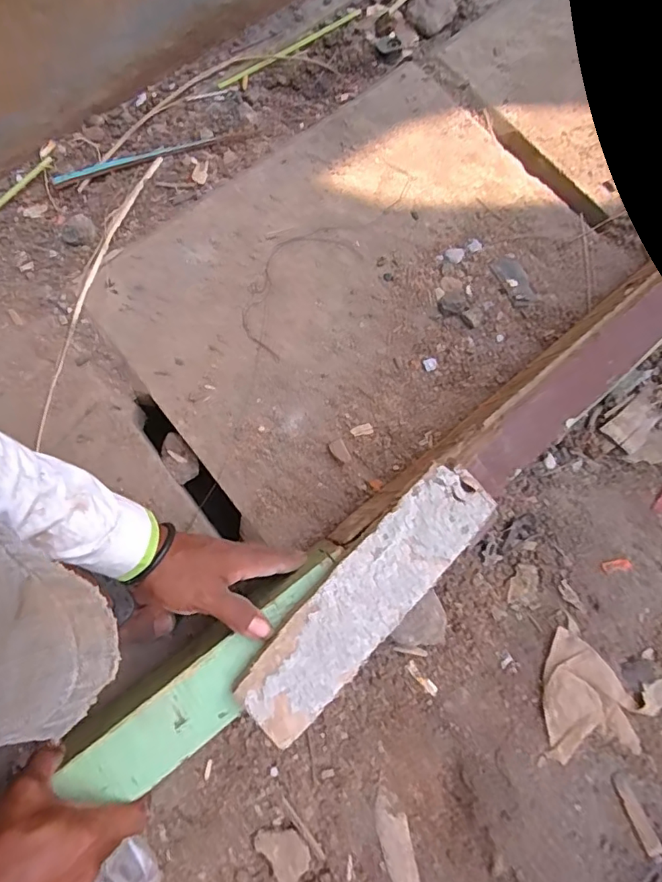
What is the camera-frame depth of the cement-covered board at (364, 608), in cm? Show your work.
Opposite edges: (473, 476), (256, 723)
Actual size across the view ≈ 26.4 cm
Size in pixels = √((473 − 256)² + (723 − 476)²) = 329 px
Focal length ≈ 520 px
Distance = focal length × actual size / size in pixels = 520 × 26.4 / 329 = 41.7 cm
